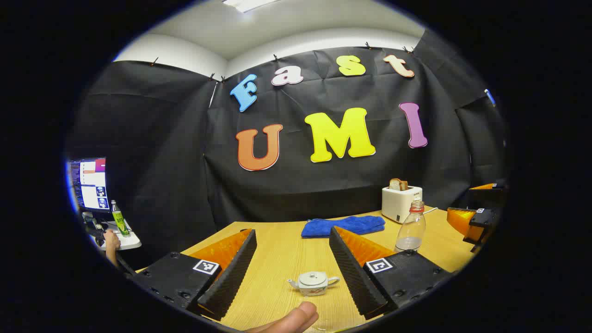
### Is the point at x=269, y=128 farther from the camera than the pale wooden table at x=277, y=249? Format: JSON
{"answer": true}

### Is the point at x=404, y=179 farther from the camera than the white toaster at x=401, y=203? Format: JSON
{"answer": true}

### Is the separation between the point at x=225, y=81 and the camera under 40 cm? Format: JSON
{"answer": false}

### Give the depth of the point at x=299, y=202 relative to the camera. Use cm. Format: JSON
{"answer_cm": 71.6}

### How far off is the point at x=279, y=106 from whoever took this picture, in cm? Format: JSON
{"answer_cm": 81.6}

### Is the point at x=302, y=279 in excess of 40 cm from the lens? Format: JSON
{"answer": false}

